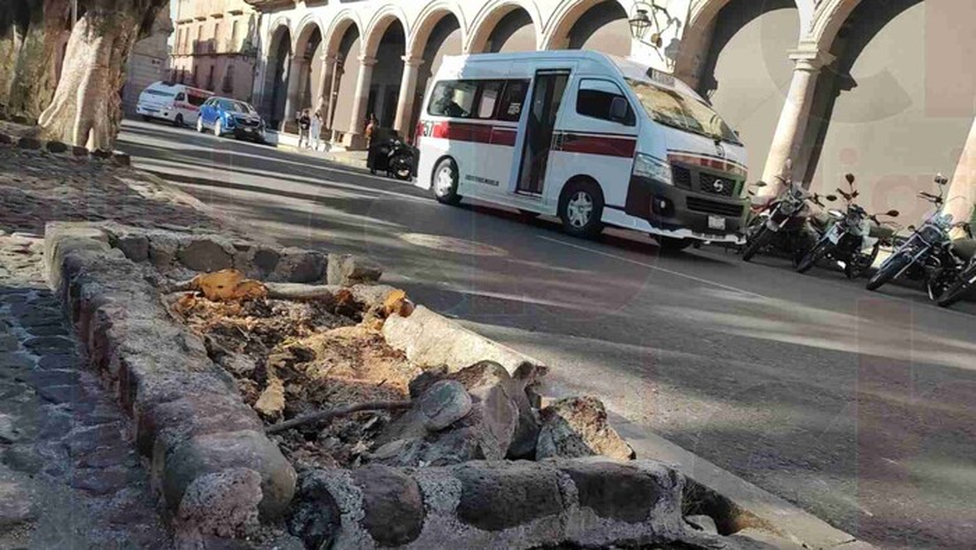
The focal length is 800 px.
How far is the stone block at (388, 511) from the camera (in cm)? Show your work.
Endpoints: (387, 466), (387, 547)
Physical size ~ 19.7 cm
Size in pixels = 547 - 466 = 81 px
Distance from the camera = focal length * physical size / size in pixels = 800 * 19.7 / 81 = 194.6 cm
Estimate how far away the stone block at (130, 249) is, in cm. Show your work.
Endpoints: (116, 246), (149, 246)
Physical size ~ 19.1 cm
Size in pixels = 149 - 116 = 33 px
Distance from the camera = focal length * physical size / size in pixels = 800 * 19.1 / 33 = 463.0 cm
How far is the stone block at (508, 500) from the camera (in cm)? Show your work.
Endpoints: (457, 506), (563, 499)
Physical size ~ 28.2 cm
Size in pixels = sqrt((563 - 457)**2 + (506 - 499)**2) = 106 px
Distance from the camera = focal length * physical size / size in pixels = 800 * 28.2 / 106 = 212.8 cm
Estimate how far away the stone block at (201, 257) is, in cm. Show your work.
Endpoints: (177, 256), (232, 256)
Physical size ~ 32.9 cm
Size in pixels = 232 - 177 = 55 px
Distance from the camera = focal length * physical size / size in pixels = 800 * 32.9 / 55 = 478.5 cm
